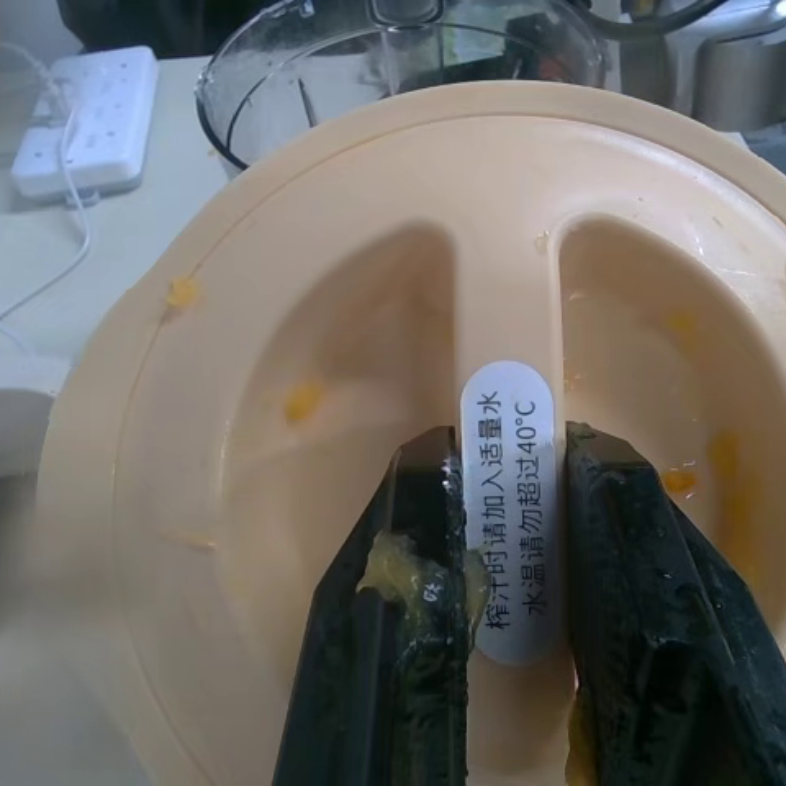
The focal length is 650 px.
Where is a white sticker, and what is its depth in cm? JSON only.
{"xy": [506, 402], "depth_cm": 9.2}
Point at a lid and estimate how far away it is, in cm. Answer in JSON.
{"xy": [577, 233], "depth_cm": 10.9}
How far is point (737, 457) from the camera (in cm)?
10.7
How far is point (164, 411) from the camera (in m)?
0.104
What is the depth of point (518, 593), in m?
0.083
